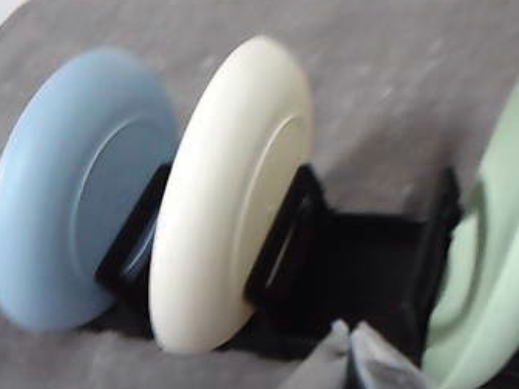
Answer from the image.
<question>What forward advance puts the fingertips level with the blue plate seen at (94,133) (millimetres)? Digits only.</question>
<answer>301</answer>
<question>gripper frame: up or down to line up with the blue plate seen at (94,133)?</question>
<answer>down</answer>
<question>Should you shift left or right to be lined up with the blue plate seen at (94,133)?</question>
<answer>left</answer>
